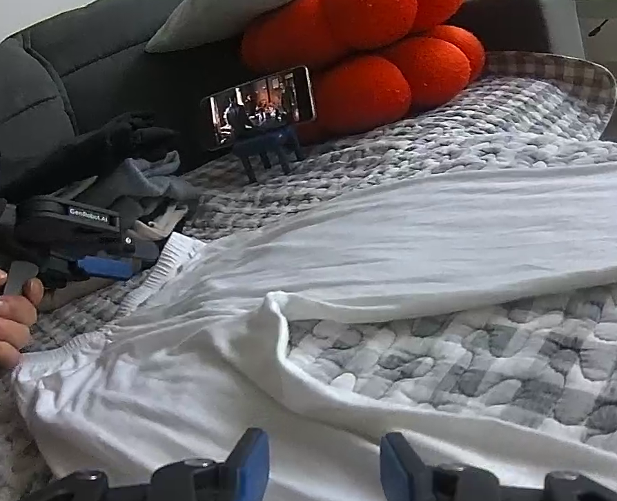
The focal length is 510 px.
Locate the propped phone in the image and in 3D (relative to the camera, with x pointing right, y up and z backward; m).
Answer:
[260, 105], at (-0.062, 0.187, -0.645)

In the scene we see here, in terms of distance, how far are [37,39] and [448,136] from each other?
0.78 meters

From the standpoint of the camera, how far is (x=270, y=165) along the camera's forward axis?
0.70 meters

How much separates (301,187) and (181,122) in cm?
40.5

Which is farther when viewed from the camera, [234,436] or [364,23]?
[364,23]

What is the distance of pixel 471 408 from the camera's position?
19.3 cm

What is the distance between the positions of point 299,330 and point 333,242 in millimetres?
95

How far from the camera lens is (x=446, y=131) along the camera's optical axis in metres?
0.56

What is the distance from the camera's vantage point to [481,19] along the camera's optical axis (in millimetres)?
753

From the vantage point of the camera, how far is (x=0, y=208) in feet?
1.03

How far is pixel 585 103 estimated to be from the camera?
665 mm

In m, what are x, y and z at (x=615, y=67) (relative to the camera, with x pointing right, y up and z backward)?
(1.168, 0.752, -1.651)

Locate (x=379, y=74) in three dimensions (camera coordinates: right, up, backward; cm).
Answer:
(9.1, 23.3, -64.6)

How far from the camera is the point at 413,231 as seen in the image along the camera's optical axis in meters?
0.33

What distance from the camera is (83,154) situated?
0.46 metres

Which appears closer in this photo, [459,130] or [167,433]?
[167,433]

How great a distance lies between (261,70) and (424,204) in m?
0.49

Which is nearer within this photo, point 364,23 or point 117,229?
point 117,229
